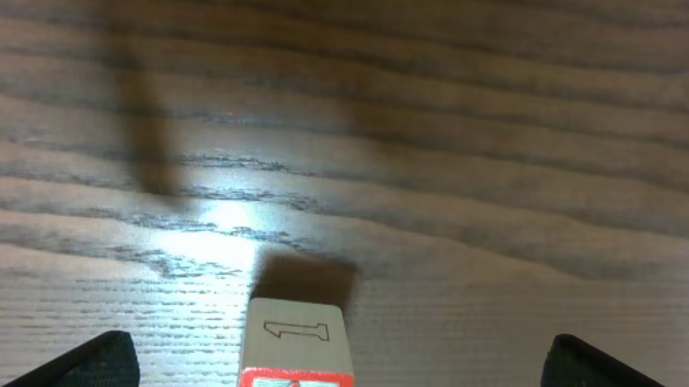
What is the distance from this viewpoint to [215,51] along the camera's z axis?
10.9 cm

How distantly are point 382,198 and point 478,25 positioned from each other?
0.174ft

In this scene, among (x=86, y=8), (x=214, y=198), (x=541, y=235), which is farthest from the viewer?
(x=541, y=235)

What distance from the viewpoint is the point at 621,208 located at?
0.14 metres

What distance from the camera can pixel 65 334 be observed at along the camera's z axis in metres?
0.13

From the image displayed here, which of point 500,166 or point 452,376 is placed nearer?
point 500,166

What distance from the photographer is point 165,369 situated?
5.64 inches

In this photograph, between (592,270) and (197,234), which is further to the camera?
(592,270)

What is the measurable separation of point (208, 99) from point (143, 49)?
0.74 inches

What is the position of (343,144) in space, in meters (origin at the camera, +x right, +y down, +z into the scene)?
(0.000, -0.013, 0.123)

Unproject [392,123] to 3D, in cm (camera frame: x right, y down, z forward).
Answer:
(1.3, -1.9, 12.2)

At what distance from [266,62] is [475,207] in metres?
0.07

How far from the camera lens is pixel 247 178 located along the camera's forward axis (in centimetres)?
12.2

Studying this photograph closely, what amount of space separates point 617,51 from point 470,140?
0.05 metres

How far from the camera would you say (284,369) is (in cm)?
11.2

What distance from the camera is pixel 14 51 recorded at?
10.2 centimetres

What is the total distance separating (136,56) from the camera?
4.20 inches

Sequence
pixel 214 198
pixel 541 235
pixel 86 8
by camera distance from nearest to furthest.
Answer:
pixel 86 8, pixel 214 198, pixel 541 235

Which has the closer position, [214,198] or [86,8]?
[86,8]

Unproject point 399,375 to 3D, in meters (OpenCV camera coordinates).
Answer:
(0.019, 0.065, 0.158)

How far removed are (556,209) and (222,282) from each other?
0.11 metres

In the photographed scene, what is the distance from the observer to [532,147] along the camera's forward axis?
0.429ft
